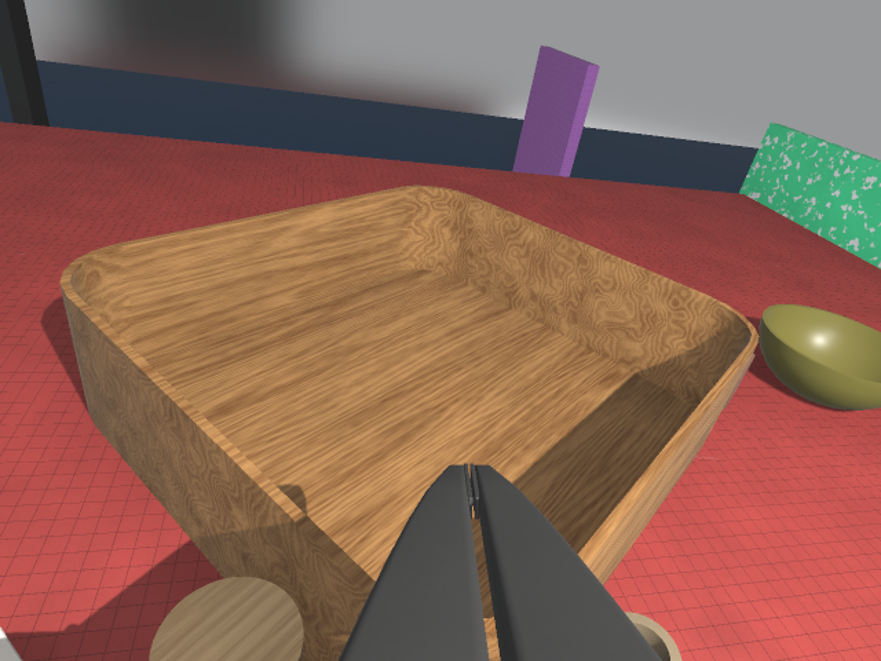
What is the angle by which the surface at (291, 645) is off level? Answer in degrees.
Approximately 0 degrees
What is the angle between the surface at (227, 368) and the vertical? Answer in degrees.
Approximately 90 degrees
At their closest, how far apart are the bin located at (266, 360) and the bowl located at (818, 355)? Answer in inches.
Approximately 3.0 in
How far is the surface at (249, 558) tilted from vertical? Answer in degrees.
Approximately 0 degrees
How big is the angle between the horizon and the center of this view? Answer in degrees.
Approximately 32 degrees
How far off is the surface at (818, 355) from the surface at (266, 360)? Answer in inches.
Approximately 17.8 in
